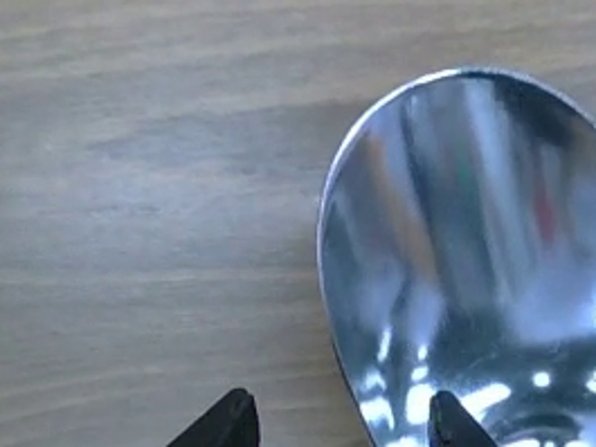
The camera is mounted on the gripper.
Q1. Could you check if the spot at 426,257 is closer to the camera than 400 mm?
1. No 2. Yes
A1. 2.

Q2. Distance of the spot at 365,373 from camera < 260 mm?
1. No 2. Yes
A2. 2.

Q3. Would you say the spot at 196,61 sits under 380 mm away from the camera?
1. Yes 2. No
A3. 1.

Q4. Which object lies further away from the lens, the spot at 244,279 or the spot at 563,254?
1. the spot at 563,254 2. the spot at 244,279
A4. 2.

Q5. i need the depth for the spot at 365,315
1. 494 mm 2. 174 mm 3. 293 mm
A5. 2.

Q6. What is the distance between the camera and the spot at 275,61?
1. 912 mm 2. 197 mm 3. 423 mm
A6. 2.

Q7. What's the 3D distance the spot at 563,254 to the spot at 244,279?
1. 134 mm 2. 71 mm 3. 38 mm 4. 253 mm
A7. 2.

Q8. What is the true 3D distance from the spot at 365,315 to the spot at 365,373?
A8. 12 mm

